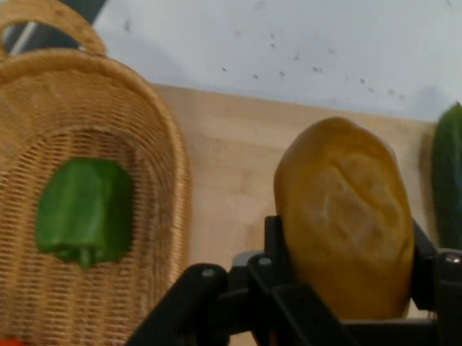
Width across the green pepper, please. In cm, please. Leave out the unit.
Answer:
7.4
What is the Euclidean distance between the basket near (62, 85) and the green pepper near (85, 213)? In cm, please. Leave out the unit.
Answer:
14.0
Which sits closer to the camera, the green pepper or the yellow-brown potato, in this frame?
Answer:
yellow-brown potato
